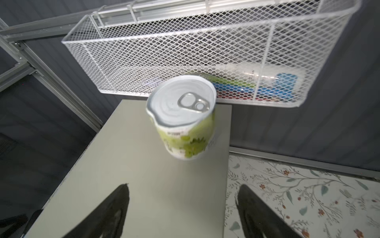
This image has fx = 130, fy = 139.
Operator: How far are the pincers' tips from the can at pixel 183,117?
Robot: 58 millimetres.
